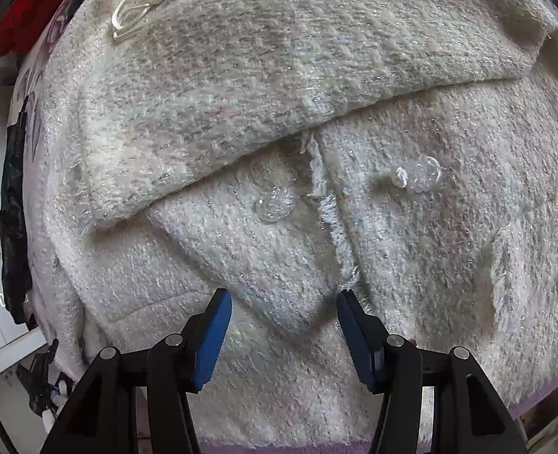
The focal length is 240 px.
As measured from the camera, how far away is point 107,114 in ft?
1.148

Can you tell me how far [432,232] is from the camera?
11.73 inches

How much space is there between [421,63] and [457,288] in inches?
13.36

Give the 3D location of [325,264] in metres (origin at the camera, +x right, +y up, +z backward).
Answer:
(0.068, -0.055, -0.340)

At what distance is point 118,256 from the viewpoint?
433 mm

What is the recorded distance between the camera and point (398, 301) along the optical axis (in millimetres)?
329

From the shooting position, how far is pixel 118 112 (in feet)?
1.157

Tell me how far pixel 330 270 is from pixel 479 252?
0.246 meters

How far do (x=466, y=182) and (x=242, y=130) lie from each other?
33.1cm

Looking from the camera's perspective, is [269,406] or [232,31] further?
[269,406]

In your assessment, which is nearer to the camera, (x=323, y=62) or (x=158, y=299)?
(x=323, y=62)

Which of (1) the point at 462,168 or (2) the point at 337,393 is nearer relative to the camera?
(1) the point at 462,168

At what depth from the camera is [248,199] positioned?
0.361m

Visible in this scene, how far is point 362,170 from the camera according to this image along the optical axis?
0.312 meters

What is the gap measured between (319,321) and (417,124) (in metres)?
0.337

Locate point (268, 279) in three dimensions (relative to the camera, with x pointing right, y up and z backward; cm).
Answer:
(-1.6, -8.0, -35.9)

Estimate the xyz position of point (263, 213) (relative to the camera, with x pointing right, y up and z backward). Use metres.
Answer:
(-0.023, 0.021, -0.355)

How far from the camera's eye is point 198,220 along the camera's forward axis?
366 mm

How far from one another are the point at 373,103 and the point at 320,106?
0.074 m

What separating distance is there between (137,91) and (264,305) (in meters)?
0.465

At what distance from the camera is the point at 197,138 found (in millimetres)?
325
